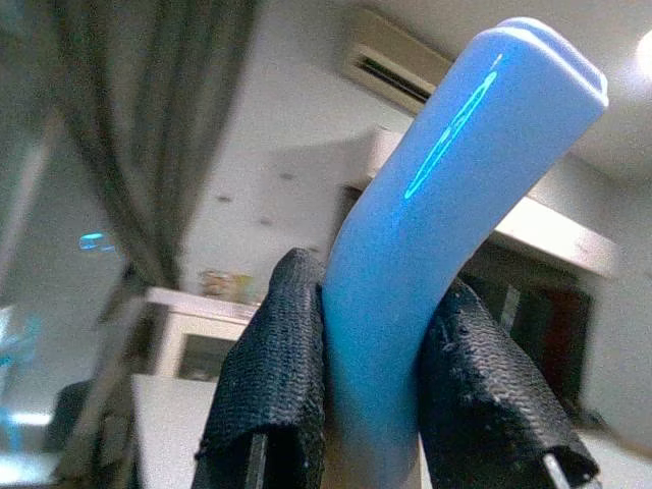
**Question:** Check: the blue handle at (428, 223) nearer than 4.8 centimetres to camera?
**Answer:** no

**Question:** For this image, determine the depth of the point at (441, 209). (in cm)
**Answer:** approx. 6.8 centimetres

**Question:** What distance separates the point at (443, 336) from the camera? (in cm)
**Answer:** approx. 6.7 centimetres

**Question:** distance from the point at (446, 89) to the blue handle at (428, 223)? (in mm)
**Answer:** approx. 23 millimetres

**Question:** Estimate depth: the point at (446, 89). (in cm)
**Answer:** approx. 7.0 centimetres

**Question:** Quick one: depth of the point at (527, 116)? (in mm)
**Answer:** approx. 67 millimetres

